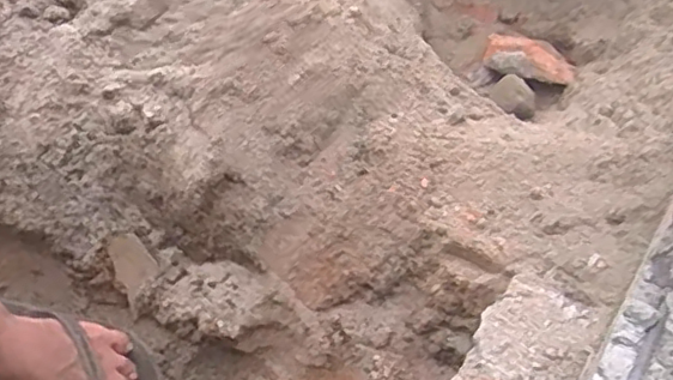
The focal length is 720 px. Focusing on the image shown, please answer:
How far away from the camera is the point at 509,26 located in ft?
3.373

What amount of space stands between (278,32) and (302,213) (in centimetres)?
19.8

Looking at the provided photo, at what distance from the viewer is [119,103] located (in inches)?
31.91

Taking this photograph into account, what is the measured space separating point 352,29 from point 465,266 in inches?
11.31

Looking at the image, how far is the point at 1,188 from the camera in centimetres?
81.2

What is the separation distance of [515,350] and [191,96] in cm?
43.8

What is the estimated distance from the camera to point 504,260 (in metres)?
0.699

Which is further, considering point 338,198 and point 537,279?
point 338,198

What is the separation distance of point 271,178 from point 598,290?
1.126 feet

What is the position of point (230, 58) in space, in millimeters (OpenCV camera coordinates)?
(-116, -144, 787)

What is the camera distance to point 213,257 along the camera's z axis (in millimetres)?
830

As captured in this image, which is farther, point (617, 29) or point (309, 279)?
point (617, 29)

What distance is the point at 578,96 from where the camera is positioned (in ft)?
2.792

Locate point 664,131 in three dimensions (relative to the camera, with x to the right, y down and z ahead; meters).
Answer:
(0.293, -0.053, 0.650)

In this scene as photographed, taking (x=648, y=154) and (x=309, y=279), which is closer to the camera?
(x=648, y=154)

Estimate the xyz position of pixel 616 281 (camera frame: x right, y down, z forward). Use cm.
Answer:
(23.4, 7.6, 61.2)

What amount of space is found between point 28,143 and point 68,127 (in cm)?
4.9

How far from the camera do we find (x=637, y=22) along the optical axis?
0.870 metres

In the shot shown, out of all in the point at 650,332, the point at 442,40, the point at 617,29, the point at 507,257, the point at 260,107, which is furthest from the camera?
the point at 442,40

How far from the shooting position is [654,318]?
52.4 centimetres

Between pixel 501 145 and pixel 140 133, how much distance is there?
0.397 meters

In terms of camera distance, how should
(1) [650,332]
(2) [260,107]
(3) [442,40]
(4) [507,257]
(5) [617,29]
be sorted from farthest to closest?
(3) [442,40] → (5) [617,29] → (2) [260,107] → (4) [507,257] → (1) [650,332]

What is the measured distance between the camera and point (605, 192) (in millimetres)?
677
